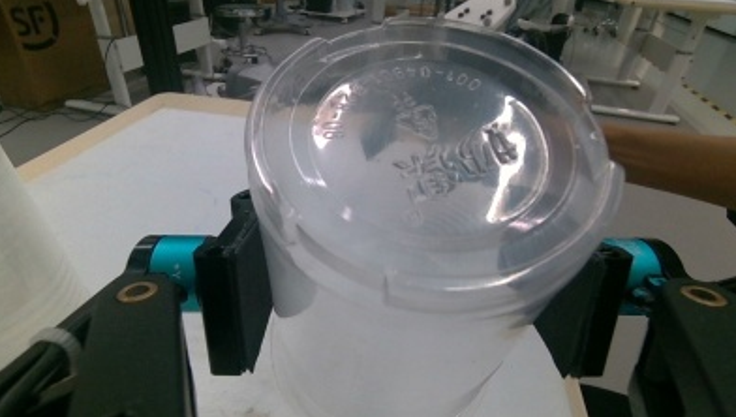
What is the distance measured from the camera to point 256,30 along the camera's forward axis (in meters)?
3.66

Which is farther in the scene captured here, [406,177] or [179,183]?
[179,183]

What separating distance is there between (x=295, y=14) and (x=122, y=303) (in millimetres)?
4843

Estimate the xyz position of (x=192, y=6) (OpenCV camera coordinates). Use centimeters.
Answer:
(-109.1, -125.4, 249.2)

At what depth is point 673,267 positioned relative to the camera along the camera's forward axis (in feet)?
0.27

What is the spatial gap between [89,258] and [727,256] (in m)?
1.76

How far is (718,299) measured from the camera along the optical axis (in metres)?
0.07

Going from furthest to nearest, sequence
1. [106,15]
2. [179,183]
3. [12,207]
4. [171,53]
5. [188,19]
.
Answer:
[188,19] → [106,15] → [171,53] → [179,183] → [12,207]

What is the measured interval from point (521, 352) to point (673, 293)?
238 mm

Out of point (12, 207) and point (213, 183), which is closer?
point (12, 207)

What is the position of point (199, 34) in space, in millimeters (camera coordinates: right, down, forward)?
(-1007, -1040, 2406)

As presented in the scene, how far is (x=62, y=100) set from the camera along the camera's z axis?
2135 mm

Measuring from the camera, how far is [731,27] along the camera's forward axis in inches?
153.03

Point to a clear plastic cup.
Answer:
(419,173)

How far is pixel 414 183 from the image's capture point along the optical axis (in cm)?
7.0

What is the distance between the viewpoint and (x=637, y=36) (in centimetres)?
276.6

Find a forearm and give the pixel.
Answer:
[680,162]

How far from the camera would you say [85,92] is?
2229mm
